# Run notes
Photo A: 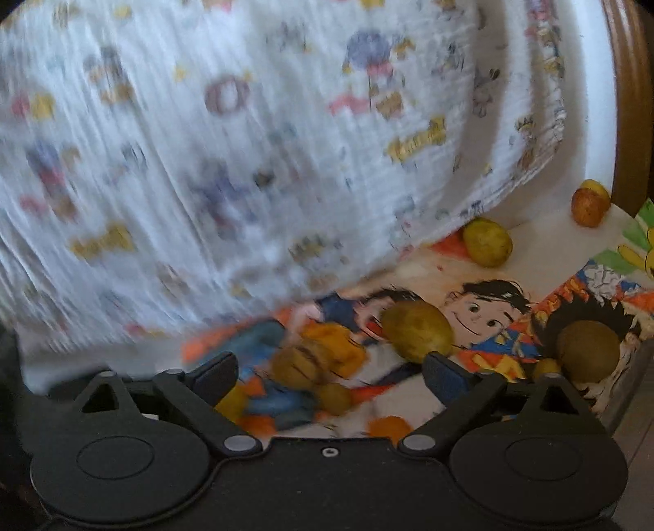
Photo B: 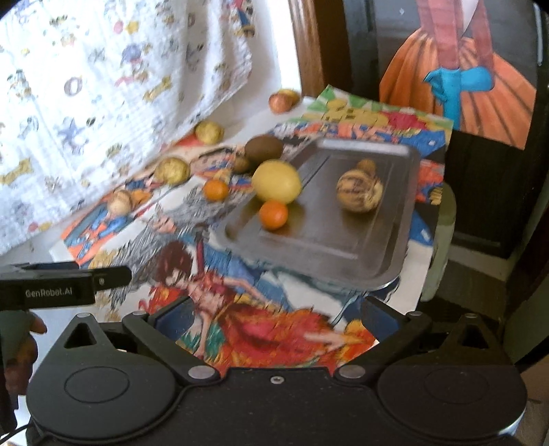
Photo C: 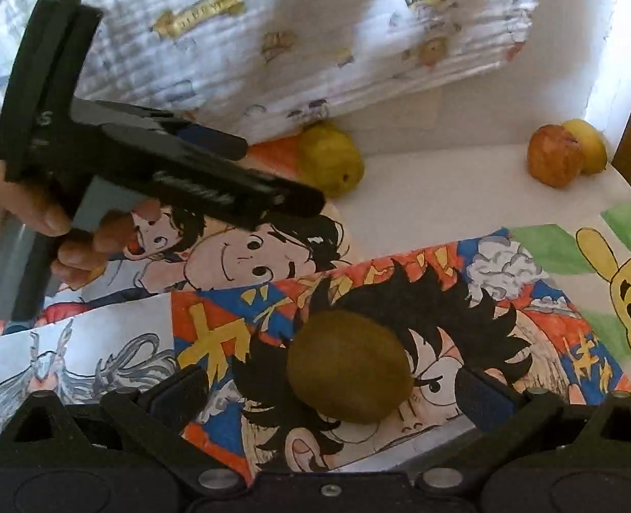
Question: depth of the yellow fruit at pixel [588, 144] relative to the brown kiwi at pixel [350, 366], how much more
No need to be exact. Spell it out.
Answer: Six inches

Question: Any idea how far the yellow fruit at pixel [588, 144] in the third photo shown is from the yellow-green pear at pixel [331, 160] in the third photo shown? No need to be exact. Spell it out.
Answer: Eleven inches

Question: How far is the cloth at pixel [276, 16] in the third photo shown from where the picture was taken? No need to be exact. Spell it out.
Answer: Nine inches

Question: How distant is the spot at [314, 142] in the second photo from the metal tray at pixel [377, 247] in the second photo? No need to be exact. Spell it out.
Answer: Eleven inches

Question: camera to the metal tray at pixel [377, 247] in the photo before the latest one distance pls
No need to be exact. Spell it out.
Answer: Ten inches

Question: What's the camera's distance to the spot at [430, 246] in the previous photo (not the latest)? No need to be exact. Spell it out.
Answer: Nine inches

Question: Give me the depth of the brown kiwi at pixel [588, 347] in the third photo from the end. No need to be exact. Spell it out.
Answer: Seven inches

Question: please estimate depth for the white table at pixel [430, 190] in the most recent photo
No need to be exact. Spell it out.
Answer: Thirteen inches

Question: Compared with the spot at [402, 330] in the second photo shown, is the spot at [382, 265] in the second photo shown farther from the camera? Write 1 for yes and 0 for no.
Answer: 1

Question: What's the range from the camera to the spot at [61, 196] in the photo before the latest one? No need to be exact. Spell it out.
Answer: Thirteen inches

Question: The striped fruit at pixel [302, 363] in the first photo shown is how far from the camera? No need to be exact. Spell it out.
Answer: Nine inches

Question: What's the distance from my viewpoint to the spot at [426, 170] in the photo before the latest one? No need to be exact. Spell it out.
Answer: Thirteen inches

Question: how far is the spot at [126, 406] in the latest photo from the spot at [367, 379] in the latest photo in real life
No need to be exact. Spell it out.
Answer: Five inches

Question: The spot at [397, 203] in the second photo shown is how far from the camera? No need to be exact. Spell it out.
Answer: Twelve inches

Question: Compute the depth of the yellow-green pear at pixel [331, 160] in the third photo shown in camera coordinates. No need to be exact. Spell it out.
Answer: Twelve inches

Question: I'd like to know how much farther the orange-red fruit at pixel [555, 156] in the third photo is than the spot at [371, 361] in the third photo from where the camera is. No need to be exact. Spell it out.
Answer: Five inches

